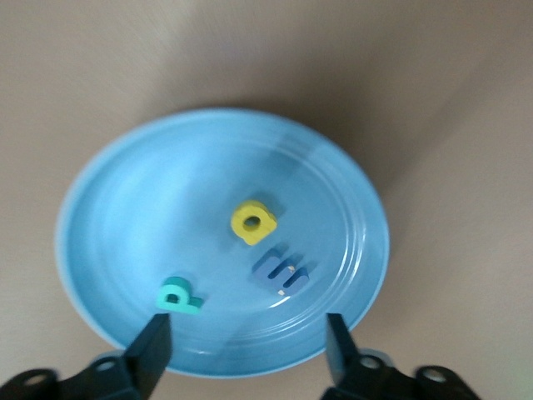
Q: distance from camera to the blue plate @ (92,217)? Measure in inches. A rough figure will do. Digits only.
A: 7
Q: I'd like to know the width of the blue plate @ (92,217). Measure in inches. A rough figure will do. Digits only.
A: 8
